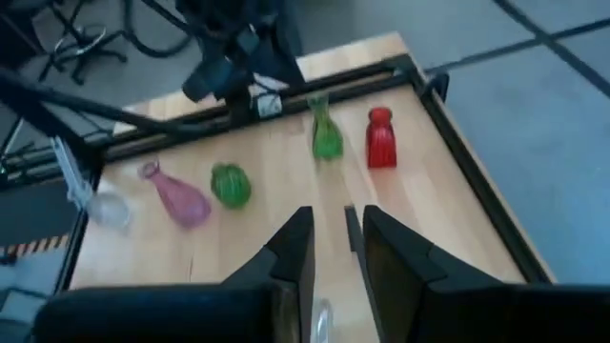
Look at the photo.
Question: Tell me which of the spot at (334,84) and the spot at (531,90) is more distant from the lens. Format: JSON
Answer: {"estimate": "spot at (531,90)"}

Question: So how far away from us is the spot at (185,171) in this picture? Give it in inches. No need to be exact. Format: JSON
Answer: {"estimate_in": 25}

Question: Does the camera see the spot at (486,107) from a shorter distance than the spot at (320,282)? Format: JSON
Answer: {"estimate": false}

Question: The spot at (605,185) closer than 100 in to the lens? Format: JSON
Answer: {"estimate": true}

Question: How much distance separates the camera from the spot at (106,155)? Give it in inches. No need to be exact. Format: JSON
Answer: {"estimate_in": 27}

